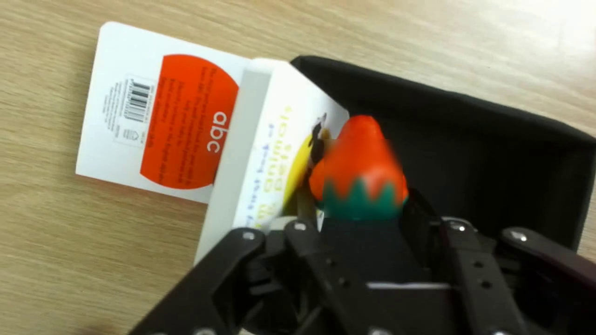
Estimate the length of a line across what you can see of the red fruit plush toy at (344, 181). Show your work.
Physical span ≈ 4.0 cm
Endpoints: (315, 197), (395, 155)
Apparent span = √((395 − 315)² + (197 − 155)²) = 90 px
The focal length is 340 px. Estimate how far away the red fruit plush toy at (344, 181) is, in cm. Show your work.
Depth = focal length × physical span / apparent span = 340 × 4.0 / 90 = 15.1 cm
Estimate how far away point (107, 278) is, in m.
0.218
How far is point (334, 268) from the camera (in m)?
0.094
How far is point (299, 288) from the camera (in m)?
0.106
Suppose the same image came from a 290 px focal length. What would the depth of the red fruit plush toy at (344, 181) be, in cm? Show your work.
Depth = focal length × physical span / apparent span = 290 × 4.0 / 90 = 12.9 cm
